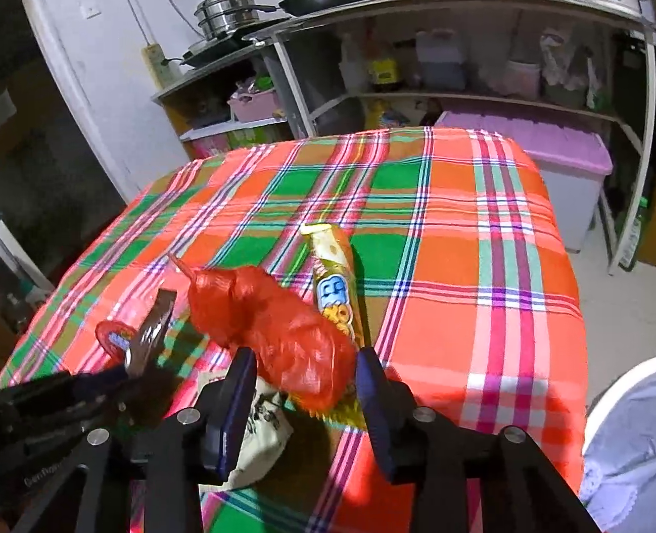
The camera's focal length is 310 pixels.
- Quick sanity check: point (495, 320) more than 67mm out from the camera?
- Yes
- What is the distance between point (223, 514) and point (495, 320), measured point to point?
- About 172mm
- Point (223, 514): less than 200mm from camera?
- Yes
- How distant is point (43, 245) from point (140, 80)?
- About 2184mm
